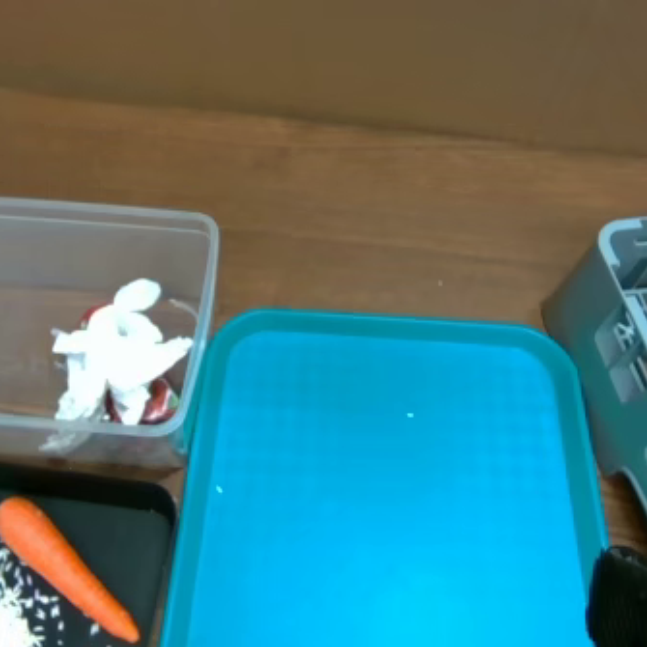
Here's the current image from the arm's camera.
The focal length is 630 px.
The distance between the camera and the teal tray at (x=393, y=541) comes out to 45.3 cm.
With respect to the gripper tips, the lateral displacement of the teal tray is 7.2 cm right.
